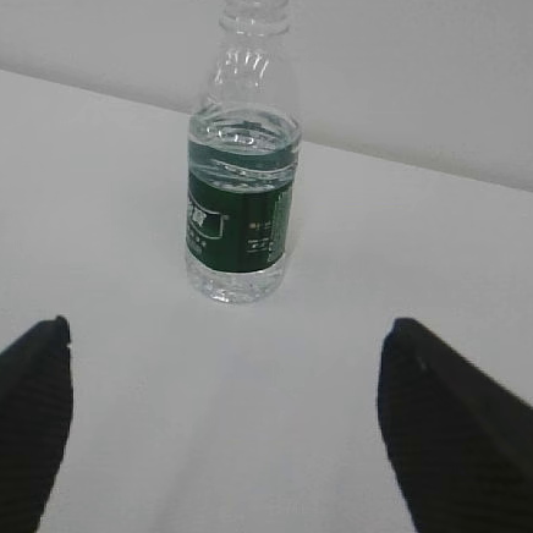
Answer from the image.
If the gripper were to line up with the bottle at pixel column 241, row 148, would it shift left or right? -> right
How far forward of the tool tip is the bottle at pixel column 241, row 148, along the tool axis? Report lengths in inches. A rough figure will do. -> 7 in
